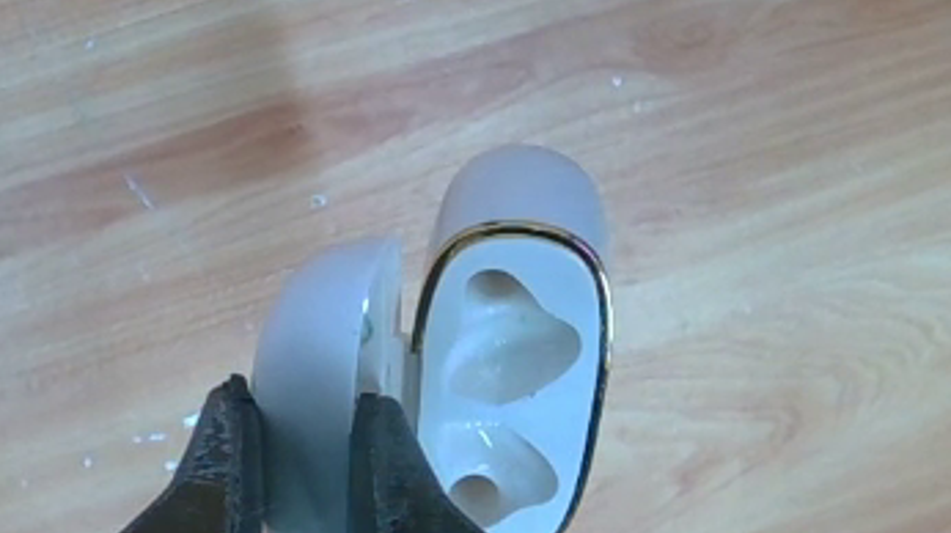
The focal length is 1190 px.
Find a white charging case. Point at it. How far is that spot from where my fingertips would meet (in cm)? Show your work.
Where the fingertips would meet: at (312, 423), depth ≈ 14.9 cm
White charging case: at (493, 375), depth ≈ 14.3 cm
Forward = object depth − fingertip depth = 14.3 − 14.9 = -0.6 cm
Right of the fingertips ≈ 2.2 cm
Down from the fingertips ≈ -0.6 cm
Distance = √(forward² + right² + down²) = √((-0.6)² + 2.2² + (-0.6)²) = 2.4 cm
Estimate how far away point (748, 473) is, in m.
0.29
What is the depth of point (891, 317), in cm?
28.0
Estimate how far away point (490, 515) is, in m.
0.16
